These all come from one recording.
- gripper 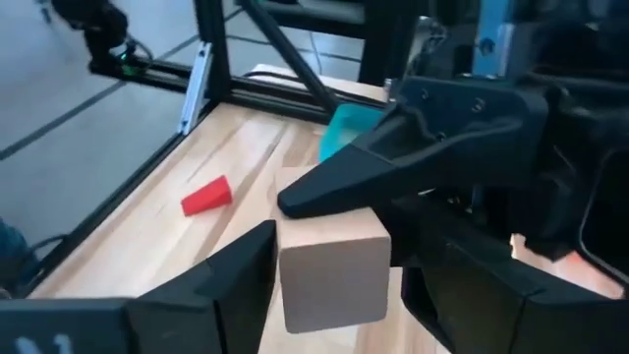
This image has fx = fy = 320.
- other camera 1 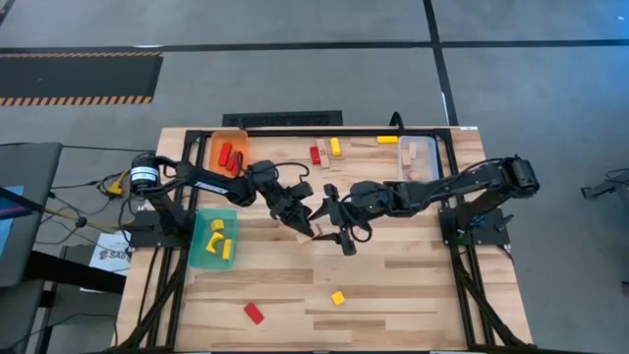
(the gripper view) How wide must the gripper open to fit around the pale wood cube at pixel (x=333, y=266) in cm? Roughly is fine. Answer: Something like 3 centimetres.
